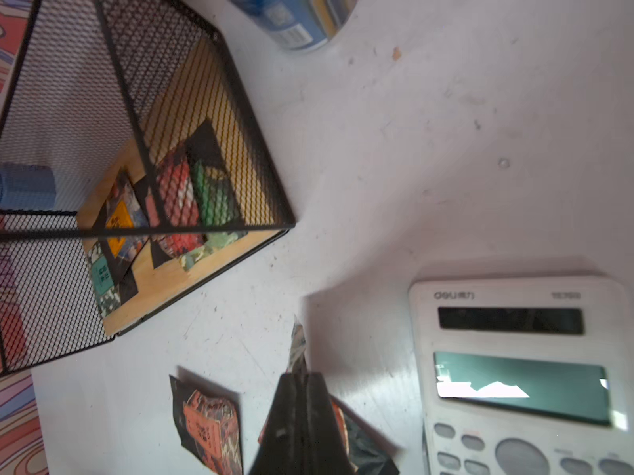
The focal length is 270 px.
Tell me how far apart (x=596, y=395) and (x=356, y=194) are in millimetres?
130

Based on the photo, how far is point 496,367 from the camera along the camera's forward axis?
12.3 cm

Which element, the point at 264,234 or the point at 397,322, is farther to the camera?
the point at 264,234

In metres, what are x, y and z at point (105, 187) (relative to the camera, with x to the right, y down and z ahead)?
(-0.228, -0.050, 0.279)

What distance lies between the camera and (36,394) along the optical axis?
19.44 inches

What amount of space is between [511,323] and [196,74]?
24.7 centimetres

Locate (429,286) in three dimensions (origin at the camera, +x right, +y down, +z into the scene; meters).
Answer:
(0.056, 0.023, 0.136)

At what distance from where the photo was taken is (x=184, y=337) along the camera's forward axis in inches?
10.11

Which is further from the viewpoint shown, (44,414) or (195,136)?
(44,414)

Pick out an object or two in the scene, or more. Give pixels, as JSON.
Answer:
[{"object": "silver-white tea bag", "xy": [296, 349]}]

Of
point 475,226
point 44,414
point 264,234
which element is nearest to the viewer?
point 475,226

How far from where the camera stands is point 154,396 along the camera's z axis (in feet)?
0.946

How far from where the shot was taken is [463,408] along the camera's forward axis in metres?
0.131

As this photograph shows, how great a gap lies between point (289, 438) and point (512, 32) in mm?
172

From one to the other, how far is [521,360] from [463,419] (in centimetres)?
3.9

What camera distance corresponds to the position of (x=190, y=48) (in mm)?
202

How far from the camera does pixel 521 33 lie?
0.121 metres

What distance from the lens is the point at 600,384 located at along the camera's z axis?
0.107m
